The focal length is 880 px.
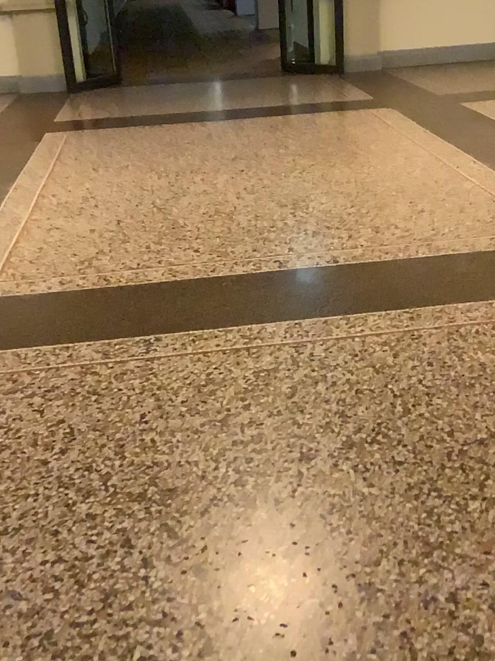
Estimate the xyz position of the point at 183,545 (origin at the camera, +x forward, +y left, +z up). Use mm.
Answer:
(1944, 138, -466)

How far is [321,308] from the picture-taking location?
313 cm

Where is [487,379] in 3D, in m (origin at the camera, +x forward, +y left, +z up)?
(2.56, -0.70, -0.14)

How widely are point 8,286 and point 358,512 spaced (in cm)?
206

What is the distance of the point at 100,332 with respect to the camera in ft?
10.1

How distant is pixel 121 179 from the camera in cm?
489

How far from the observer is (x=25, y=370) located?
2.82m

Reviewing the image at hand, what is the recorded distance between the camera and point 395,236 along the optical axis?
3.82m

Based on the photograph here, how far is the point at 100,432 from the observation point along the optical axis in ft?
7.98

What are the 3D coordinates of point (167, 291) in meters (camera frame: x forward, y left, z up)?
(3.37, 0.31, 0.15)

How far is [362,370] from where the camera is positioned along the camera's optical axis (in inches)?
105

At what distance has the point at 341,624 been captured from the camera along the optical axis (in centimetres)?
169

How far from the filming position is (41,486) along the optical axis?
7.21 ft

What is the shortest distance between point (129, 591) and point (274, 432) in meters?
0.68
